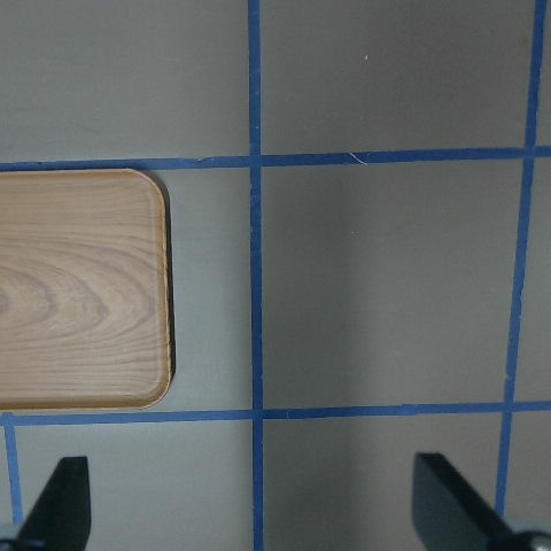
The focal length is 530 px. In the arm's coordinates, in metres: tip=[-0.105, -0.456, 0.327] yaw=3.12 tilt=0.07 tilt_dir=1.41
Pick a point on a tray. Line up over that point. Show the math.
Tray: pixel (8, 289)
Going straight down, the gripper lands at: (223, 275)
Gap right in the image ≈ -0.199 m
Gap up in the image ≈ -0.011 m
Image right, in the arm's axes = (cos(yaw), sin(yaw)) = (cos(3.12), sin(3.12)) = (-1.000, 0.022)
Image up, in the arm's axes = (-sin(yaw), cos(yaw)) = (-0.022, -1.000)
Move = gap right × image right + gap up × image up = -0.199 × (-1.000, 0.022) + (-0.011) × (-0.022, -1.000) = (0.199, 0.007) m
Goal = tip + move = (-0.105, -0.456) + (0.199, 0.007) = (0.094, -0.449) m
Length of the move = √(0.199² + 0.007²) = 0.199 m
Lined up to begin with (within 0.02 m)? 0.199 ≥ 0.02, so no
